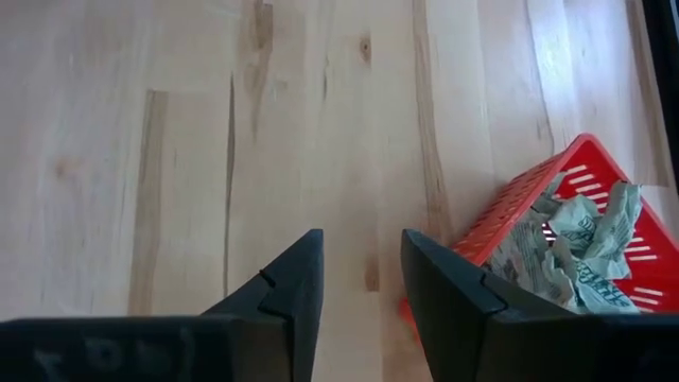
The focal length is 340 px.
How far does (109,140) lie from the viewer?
174 millimetres

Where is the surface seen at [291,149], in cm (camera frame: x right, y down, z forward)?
(-2.7, -2.4, 20.0)

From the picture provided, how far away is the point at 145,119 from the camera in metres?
0.181

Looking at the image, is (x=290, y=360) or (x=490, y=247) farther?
(x=490, y=247)

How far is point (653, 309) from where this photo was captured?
0.648 ft

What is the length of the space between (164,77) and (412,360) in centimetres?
21.0

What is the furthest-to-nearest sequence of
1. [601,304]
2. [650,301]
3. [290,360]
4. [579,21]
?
[579,21], [650,301], [601,304], [290,360]

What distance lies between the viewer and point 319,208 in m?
0.199

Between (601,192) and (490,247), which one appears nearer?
(490,247)

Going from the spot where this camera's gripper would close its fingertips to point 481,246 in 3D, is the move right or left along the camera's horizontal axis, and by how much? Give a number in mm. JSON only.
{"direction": "right", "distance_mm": 59}

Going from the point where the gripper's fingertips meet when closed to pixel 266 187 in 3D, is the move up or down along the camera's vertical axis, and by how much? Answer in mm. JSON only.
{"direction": "up", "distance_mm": 20}

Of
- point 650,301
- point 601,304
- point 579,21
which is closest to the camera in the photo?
point 601,304

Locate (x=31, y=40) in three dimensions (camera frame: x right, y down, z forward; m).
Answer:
(-0.153, -0.075, 0.172)

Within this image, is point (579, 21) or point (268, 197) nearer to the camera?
point (268, 197)

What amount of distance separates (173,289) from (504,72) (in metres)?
0.261

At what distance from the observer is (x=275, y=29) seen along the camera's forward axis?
0.210m

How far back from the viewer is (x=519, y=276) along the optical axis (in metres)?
0.186

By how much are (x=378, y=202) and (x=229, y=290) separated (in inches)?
3.82

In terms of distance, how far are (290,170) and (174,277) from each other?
0.082 metres

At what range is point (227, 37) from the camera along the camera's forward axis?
0.659 ft

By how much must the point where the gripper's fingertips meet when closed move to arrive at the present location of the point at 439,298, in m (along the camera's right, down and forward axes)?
(0.012, 0.006, -0.032)

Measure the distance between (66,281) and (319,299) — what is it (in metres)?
0.138

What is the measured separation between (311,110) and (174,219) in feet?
0.319

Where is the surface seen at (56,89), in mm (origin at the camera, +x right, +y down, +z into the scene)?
(-141, -50, 171)

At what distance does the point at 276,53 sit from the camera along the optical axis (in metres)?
0.208

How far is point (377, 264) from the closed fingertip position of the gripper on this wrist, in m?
0.098

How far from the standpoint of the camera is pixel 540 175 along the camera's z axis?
0.615ft
